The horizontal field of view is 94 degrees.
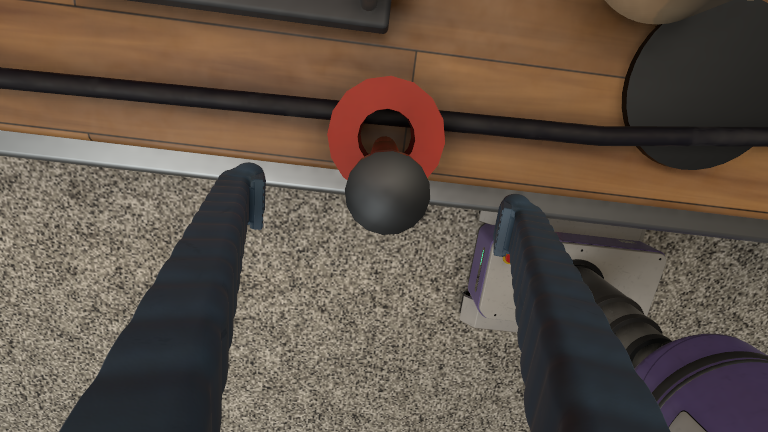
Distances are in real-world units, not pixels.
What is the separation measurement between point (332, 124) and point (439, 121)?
0.323 feet

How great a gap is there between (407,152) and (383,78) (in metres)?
0.076

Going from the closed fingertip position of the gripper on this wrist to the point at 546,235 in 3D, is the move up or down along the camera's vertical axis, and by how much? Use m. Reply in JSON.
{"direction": "down", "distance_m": 0.020}

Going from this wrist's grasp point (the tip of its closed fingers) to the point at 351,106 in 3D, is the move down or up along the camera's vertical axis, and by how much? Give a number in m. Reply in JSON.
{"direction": "up", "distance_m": 0.091}

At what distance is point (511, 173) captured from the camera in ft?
1.292

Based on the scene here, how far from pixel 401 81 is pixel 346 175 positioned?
0.099 meters

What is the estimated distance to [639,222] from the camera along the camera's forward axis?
46.2cm

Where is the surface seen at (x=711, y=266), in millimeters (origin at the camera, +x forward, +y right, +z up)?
(1405, 1282, -198)

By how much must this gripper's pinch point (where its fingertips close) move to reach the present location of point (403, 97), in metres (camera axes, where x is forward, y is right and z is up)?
(0.021, 0.019, 0.098)

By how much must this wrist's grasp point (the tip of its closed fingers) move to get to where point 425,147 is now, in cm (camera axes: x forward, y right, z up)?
(3.3, 4.1, 5.6)

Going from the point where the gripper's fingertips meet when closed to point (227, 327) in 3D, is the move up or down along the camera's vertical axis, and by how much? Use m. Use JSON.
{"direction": "down", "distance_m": 0.041}

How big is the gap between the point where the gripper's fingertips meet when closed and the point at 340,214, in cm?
104.9

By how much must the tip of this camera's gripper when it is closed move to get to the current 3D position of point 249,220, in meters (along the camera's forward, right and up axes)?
(-0.043, -0.096, -0.012)

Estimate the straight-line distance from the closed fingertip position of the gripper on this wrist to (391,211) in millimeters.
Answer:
141

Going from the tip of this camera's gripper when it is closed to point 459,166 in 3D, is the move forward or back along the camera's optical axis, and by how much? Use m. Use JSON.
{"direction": "forward", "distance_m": 0.089}

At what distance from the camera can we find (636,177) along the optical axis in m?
0.396

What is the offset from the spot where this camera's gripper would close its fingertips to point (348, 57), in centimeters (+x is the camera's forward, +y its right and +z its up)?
(5.8, -3.4, 15.1)

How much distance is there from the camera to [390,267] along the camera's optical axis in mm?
1400

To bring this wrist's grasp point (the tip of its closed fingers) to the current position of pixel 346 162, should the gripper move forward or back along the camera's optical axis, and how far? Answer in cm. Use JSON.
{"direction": "forward", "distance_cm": 3.7}

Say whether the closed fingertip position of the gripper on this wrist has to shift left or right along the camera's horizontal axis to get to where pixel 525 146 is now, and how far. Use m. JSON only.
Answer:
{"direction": "right", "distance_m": 0.154}
